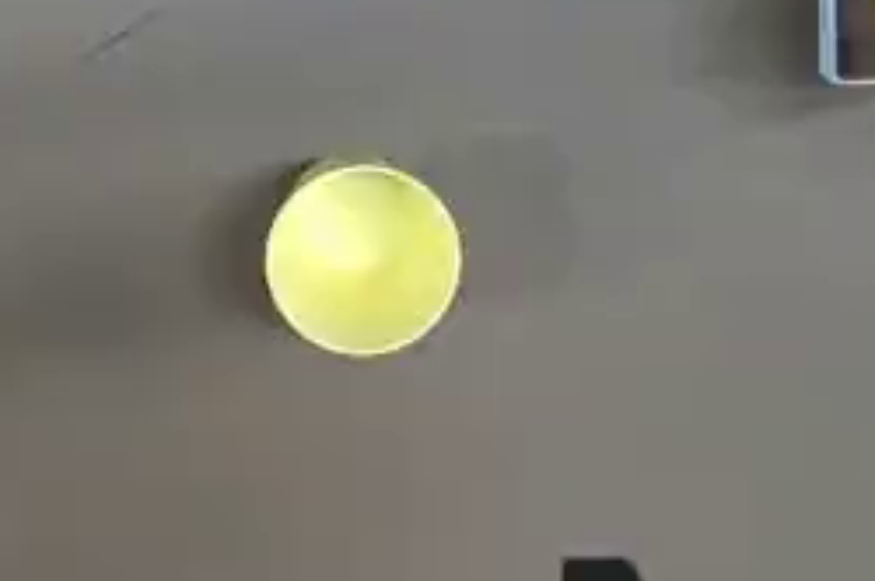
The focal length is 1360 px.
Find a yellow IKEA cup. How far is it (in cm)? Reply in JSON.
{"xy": [365, 246], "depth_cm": 54.0}
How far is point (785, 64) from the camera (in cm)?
59.8
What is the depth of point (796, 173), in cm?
60.5
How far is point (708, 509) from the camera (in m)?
0.631
